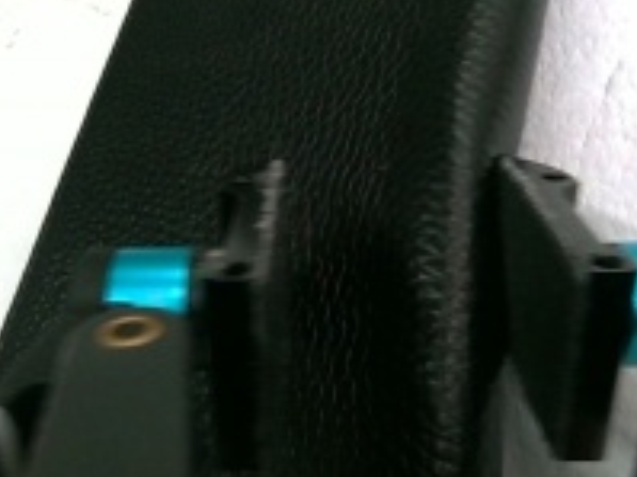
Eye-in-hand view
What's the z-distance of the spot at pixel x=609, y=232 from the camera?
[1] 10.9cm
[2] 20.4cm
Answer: 1
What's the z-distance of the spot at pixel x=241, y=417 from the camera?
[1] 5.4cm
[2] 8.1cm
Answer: 2
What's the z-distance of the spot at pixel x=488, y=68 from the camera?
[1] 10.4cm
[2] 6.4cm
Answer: 1
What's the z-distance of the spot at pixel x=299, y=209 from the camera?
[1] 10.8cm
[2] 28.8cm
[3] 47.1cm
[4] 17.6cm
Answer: 1
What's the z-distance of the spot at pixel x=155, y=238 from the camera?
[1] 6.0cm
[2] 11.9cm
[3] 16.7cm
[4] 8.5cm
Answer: 2
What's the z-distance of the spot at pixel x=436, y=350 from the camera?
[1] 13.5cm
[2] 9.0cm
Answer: 2
